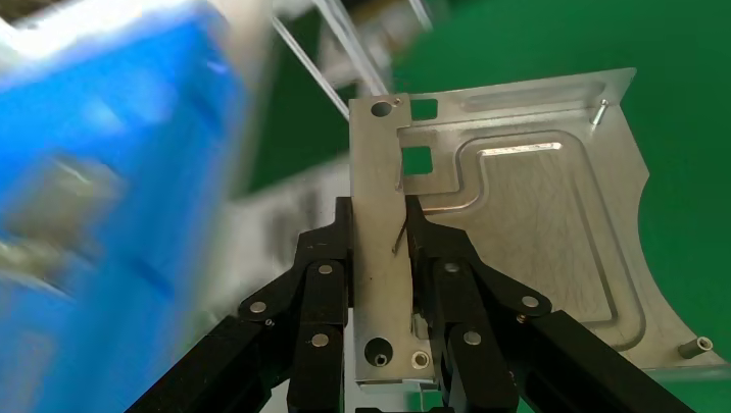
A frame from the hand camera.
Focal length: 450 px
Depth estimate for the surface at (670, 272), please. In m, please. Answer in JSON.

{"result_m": 0.348}

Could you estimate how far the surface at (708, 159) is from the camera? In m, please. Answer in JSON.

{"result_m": 0.381}

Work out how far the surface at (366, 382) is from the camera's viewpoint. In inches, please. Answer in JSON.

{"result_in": 5.2}

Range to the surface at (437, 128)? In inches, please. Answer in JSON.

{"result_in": 7.7}

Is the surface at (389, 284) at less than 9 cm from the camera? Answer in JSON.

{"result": false}

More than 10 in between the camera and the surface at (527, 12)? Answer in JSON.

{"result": true}

